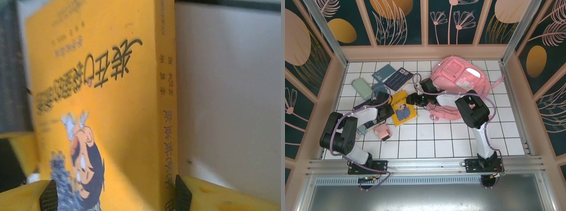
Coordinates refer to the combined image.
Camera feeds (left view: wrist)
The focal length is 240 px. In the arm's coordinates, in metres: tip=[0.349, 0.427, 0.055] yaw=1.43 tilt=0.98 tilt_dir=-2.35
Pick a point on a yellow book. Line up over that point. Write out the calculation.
Yellow book: at (96, 75)
Where the gripper would land: (134, 186)
Offset right in the image: about -0.023 m
Offset up in the image: about 0.049 m
Image right, in the arm's axes = (cos(yaw), sin(yaw)) = (cos(1.43), sin(1.43)) = (0.140, 0.990)
Image up, in the arm's axes = (-sin(yaw), cos(yaw)) = (-0.990, 0.140)
Move = offset right * image right + offset up * image up = -0.023 * (0.140, 0.990) + 0.049 * (-0.990, 0.140) = (-0.052, -0.016) m
New position = tip + move = (0.349, 0.427) + (-0.052, -0.016) = (0.297, 0.411) m
Length of the move = sqrt((-0.052)^2 + (-0.016)^2) = 0.054 m
Lined up before moving (within 0.02 m)? 0.054 >= 0.02, so no
